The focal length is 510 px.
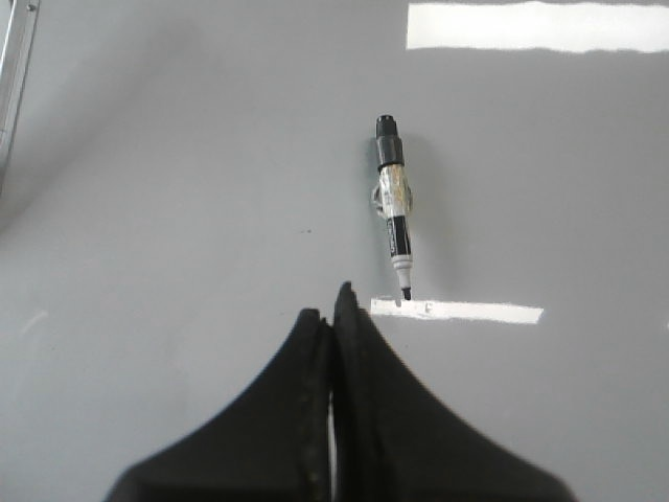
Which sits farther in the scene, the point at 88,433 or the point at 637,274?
the point at 637,274

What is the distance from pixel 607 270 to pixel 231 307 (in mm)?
276

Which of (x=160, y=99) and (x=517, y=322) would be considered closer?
(x=517, y=322)

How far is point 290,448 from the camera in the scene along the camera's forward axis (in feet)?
0.208

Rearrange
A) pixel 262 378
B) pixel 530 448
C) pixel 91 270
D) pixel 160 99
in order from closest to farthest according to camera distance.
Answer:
pixel 262 378
pixel 530 448
pixel 91 270
pixel 160 99

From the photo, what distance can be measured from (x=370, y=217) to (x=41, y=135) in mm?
263

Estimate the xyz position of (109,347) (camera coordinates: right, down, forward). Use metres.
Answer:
(-0.160, 0.085, 0.365)

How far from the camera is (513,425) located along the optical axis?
355 mm

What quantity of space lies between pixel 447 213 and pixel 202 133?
0.200 m

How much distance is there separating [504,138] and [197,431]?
0.377m

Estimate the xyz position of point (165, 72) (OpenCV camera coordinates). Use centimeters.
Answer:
(-13.6, -12.4, 41.4)

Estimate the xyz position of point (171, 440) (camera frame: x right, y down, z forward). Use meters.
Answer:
(-0.111, 0.145, 0.352)

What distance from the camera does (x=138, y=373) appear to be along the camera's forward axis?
1.185ft

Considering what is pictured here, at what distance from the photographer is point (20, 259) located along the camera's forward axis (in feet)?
1.242

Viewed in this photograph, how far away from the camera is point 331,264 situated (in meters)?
0.380

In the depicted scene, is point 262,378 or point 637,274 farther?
point 637,274

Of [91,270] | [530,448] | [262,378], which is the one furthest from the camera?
[91,270]

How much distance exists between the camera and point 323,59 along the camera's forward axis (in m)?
0.417

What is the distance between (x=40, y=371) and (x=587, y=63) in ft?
1.555

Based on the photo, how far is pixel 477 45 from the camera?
0.420m

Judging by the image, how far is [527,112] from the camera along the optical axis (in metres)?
0.407

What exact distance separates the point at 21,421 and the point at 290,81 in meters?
0.313

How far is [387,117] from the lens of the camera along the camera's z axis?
0.383m
